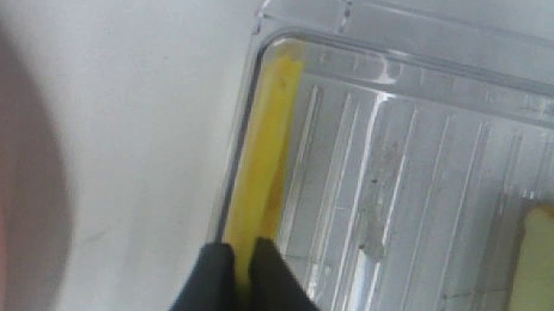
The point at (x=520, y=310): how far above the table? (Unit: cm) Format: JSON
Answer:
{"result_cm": 1.5}
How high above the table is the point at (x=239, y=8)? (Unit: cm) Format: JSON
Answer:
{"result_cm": 0.0}
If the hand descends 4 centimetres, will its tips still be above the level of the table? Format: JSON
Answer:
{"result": true}
